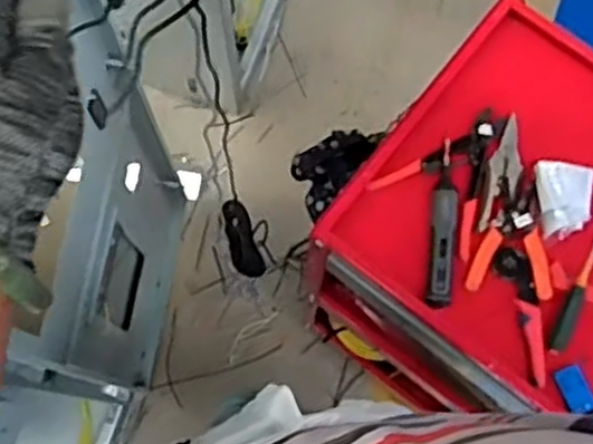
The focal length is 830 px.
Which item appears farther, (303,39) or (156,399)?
(303,39)

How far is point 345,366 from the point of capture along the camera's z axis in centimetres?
183.8

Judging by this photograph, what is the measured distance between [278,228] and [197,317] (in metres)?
0.285

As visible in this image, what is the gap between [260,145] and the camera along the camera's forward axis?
199.5cm

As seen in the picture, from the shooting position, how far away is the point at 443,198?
3.411ft

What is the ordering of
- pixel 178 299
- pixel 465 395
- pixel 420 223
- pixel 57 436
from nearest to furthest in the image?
1. pixel 420 223
2. pixel 465 395
3. pixel 57 436
4. pixel 178 299

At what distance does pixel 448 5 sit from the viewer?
2005mm

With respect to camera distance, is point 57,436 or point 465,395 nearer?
point 465,395

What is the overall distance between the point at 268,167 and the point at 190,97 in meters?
0.248

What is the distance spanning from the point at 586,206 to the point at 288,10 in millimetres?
1170

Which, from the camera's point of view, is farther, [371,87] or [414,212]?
[371,87]

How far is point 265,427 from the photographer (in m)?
0.510

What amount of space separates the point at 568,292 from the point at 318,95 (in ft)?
3.676

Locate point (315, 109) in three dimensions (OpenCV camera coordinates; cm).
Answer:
(4.6, -27.3, 202.4)

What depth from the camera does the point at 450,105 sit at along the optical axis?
3.530ft

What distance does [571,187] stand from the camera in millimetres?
1027

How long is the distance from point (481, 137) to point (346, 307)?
398 millimetres

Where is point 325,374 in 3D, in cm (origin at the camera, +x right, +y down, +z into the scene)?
(6.5, 34.2, 185.1)

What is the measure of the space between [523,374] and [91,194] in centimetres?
66.7

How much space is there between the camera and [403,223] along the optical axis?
1.030m

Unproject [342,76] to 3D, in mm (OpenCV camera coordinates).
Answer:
(110, -352, 2016)

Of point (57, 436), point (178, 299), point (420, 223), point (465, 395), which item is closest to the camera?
point (420, 223)

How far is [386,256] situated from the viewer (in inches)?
39.84
